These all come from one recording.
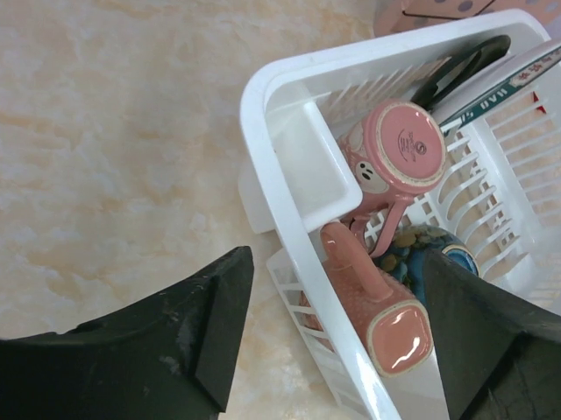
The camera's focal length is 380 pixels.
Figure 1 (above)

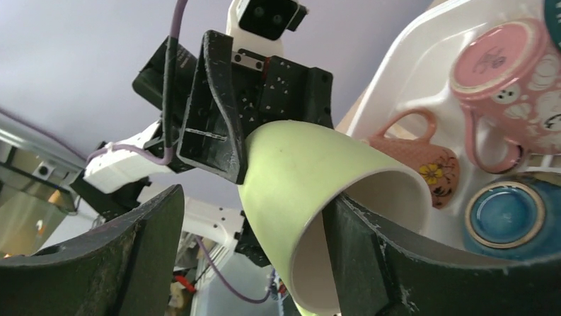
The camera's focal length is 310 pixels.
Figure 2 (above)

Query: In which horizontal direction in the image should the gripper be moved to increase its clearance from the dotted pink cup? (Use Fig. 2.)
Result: left
